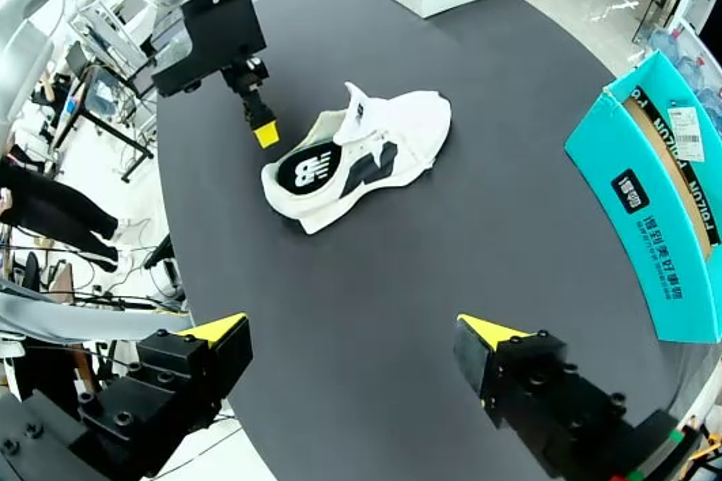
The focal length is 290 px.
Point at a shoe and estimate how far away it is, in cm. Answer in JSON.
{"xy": [374, 146], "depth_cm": 34.7}
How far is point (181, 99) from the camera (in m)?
0.602
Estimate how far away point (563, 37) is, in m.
0.419
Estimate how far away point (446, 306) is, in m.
0.349
